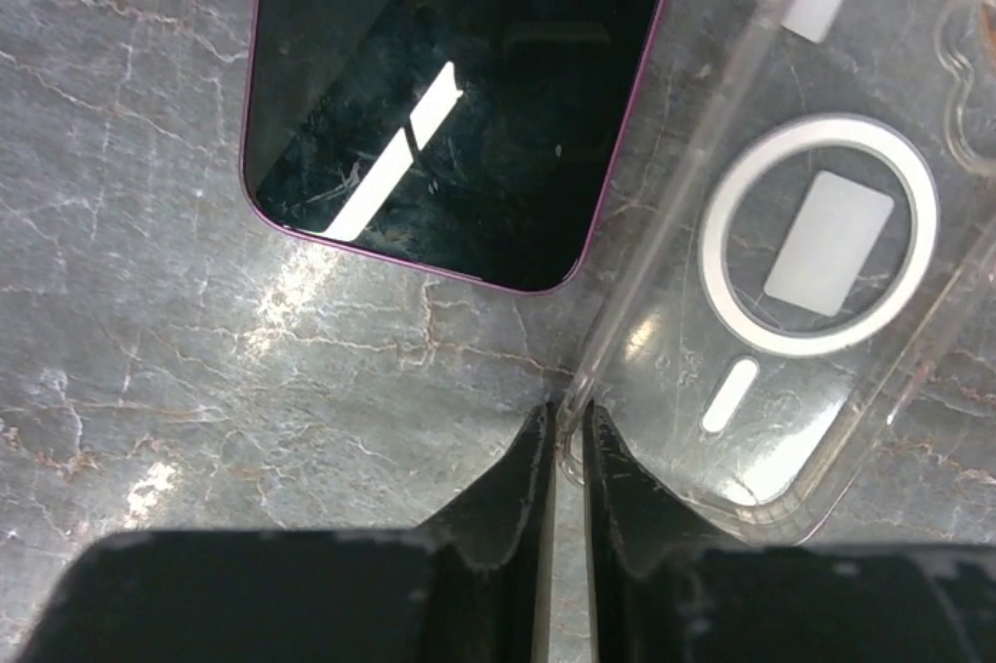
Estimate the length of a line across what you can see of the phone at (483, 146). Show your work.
Real size ≈ 7.3 cm
Edge pixels: (242, 146), (616, 146)
Size in pixels = 616 - 242 = 374 px
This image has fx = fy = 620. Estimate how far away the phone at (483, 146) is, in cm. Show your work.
Distance from the camera = focal length * real size / size in pixels = 620 * 7.3 / 374 = 12.1 cm
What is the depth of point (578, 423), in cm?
15.4
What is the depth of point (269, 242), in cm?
13.2
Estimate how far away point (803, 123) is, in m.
0.132
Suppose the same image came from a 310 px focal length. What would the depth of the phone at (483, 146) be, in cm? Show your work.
Distance from the camera = focal length * real size / size in pixels = 310 * 7.3 / 374 = 6.1 cm
